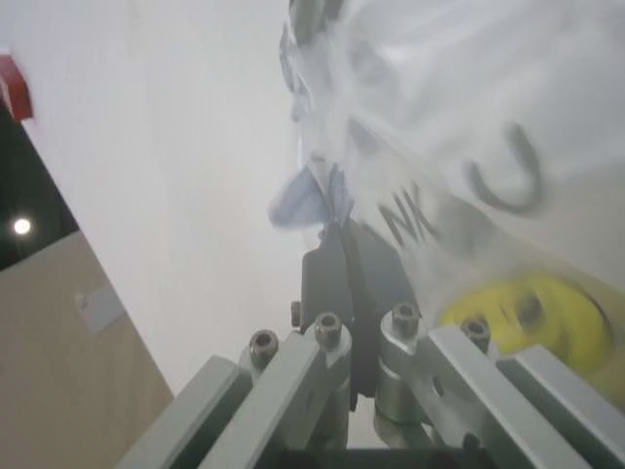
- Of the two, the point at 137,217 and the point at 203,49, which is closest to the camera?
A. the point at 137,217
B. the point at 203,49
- B.
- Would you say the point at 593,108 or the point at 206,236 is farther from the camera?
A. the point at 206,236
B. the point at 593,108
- A.
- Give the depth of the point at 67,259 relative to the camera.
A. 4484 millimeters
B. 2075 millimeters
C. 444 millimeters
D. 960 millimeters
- B.
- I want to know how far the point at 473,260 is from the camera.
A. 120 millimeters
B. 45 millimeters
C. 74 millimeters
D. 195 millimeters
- D.
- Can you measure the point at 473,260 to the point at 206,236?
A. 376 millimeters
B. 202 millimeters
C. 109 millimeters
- A.
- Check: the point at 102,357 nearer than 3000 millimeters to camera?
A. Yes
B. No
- A.
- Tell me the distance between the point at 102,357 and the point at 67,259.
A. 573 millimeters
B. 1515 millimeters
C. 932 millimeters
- A.
